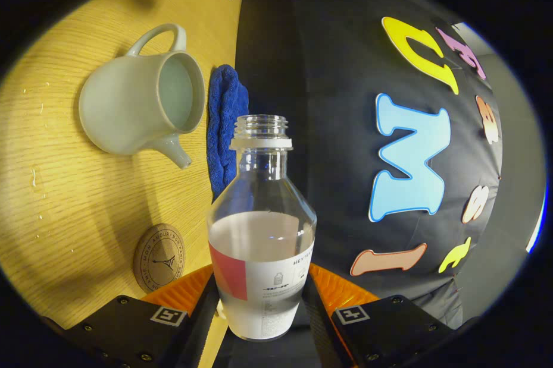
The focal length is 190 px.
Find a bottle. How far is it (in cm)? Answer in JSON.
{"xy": [261, 217], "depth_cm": 7.9}
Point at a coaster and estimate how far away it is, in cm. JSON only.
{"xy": [158, 257], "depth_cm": 17.5}
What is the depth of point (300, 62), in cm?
34.5
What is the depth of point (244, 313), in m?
0.086
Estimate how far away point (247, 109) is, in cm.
39.9
